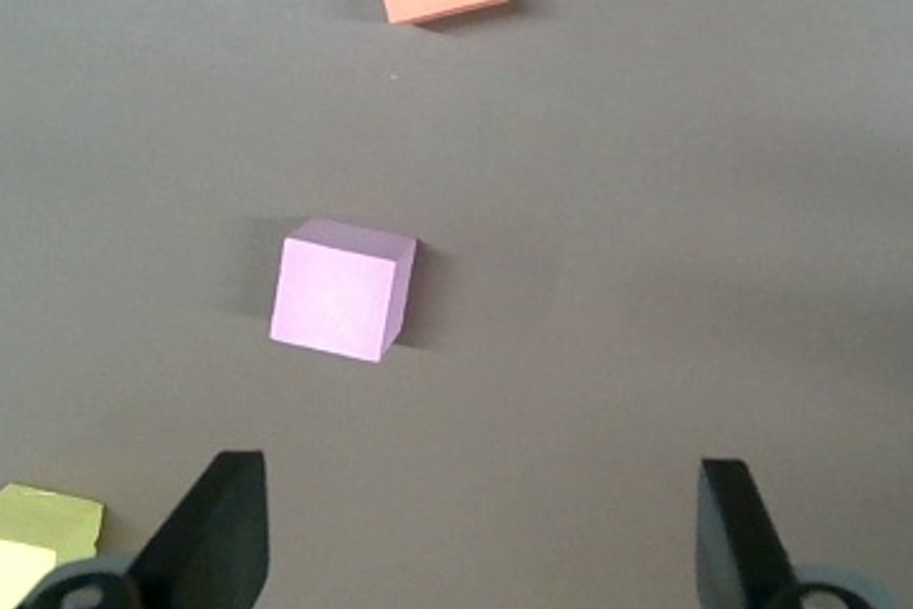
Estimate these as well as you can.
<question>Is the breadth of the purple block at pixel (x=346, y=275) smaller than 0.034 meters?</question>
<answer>no</answer>
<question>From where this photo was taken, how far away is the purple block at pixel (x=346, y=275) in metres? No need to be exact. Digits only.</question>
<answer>0.54</answer>
